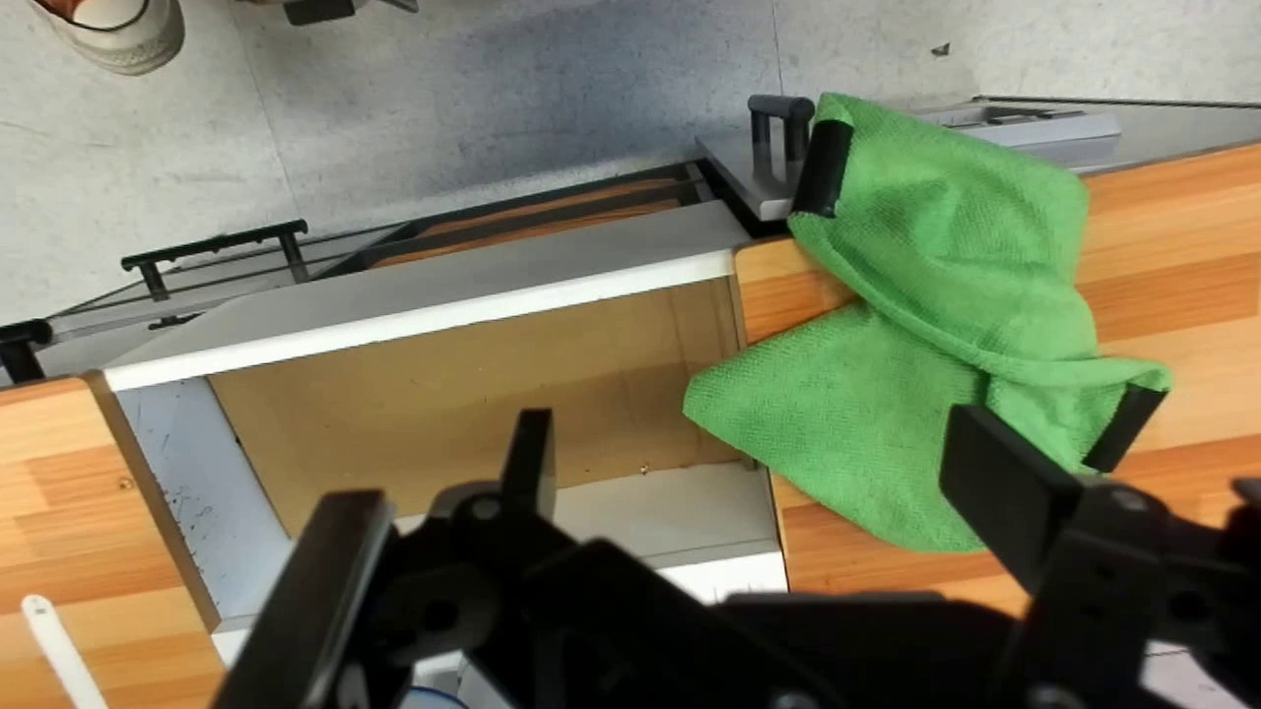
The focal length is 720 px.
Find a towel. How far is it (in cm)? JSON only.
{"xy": [945, 296], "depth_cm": 31.4}
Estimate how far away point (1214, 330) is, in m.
0.356
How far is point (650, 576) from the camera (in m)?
0.091
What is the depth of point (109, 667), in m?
0.462
